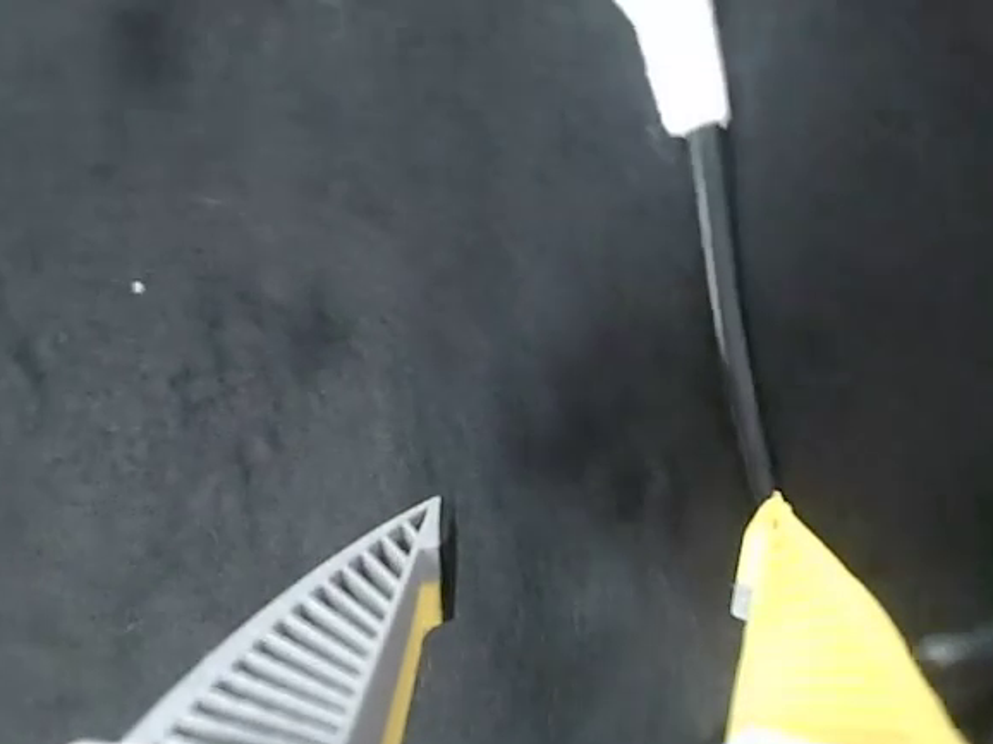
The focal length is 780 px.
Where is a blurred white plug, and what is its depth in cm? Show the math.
Pixel: (679, 60)
Opposite edges: (645, 69), (720, 50)
Span in pixels = √((720 - 645)² + (69 - 50)²) = 77 px
Physical span ≈ 1.1 cm
Depth = focal length · physical span / span in pixels = 780 · 1.1 / 77 = 11.1 cm
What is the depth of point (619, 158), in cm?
12.8
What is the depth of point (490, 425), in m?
0.139
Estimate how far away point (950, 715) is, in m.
0.133
